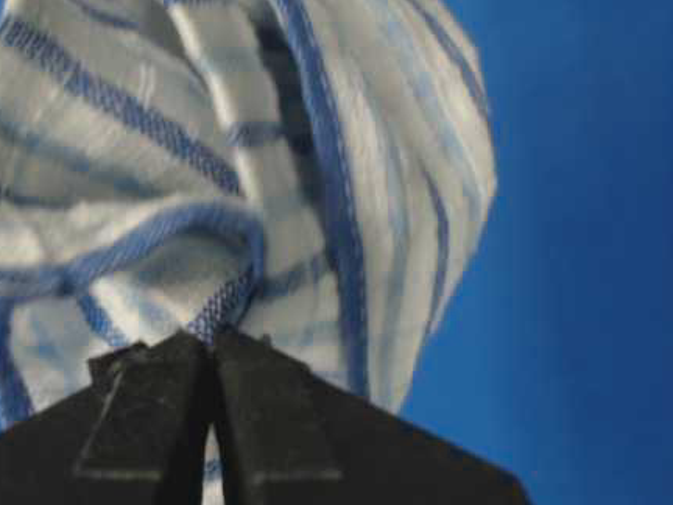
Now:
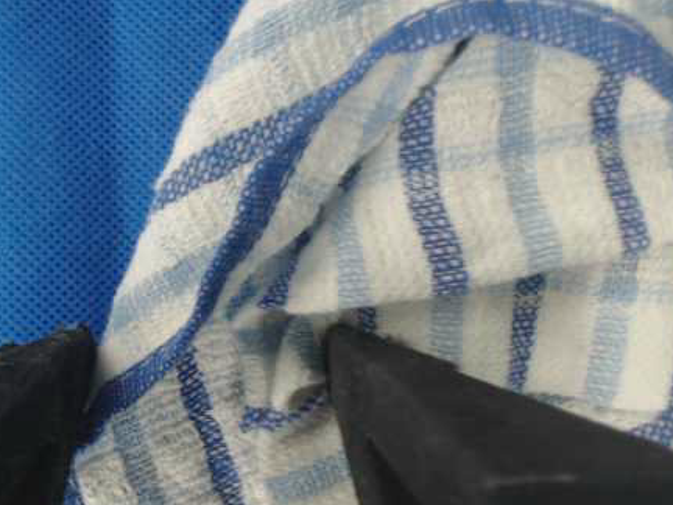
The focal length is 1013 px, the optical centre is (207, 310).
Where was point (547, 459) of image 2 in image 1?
on the gripper
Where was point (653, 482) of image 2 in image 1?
on the gripper
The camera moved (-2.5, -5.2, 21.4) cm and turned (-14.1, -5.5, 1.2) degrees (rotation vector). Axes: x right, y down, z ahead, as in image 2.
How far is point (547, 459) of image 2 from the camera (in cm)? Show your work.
Same point in image 1: it moves with the camera, so can't triangulate
Estimated depth: about 9.5 cm
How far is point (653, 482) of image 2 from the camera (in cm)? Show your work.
Same point in image 1: it moves with the camera, so can't triangulate
Estimated depth: about 8.8 cm
